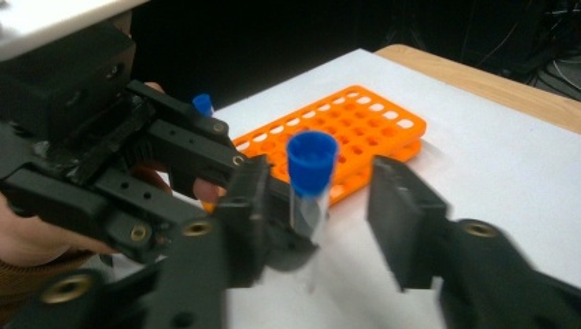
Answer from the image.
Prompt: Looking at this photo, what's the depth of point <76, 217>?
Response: ~114 millimeters

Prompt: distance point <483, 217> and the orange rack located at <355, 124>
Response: ~154 millimeters

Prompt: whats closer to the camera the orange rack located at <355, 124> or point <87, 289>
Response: Point <87, 289>

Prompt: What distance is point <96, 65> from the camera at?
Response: ~117 millimeters

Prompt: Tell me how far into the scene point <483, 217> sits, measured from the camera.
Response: ~276 millimeters

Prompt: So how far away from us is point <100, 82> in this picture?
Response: ~124 millimeters

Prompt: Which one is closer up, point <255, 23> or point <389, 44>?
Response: Point <255, 23>

